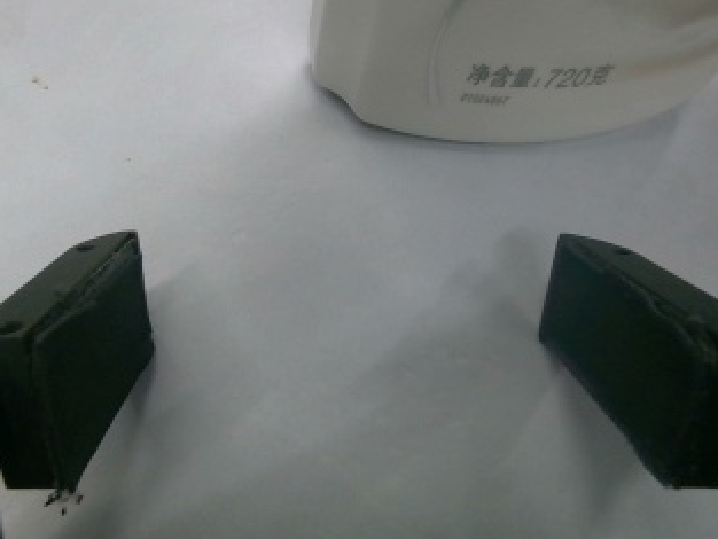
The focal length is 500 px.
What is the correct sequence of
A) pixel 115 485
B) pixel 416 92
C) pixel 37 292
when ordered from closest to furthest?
pixel 37 292, pixel 115 485, pixel 416 92

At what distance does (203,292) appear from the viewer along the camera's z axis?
10.5 centimetres

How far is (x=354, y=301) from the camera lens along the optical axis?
0.356ft

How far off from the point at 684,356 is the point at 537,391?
0.140 feet

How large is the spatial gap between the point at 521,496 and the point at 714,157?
10.1 centimetres

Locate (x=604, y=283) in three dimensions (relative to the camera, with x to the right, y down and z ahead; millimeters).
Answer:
(37, 2, 79)

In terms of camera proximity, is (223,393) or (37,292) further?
(223,393)

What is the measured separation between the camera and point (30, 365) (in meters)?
0.058

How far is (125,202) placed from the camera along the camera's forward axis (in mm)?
112

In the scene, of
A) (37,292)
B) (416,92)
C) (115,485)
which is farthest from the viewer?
(416,92)

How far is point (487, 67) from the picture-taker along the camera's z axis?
4.10 inches

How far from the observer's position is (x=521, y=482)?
0.319 ft

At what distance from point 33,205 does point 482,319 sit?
4.14 inches

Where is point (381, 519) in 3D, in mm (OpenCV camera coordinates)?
(4, 46, 92)

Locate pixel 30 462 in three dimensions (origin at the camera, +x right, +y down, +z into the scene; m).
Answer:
(-0.043, 0.025, 0.062)

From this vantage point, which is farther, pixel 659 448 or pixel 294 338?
pixel 294 338

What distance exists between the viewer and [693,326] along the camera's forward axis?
65 mm

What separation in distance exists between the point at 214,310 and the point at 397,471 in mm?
49

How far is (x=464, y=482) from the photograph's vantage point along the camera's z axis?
0.096 meters

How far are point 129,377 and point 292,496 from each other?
0.037 m

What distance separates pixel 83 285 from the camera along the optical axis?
2.77 inches
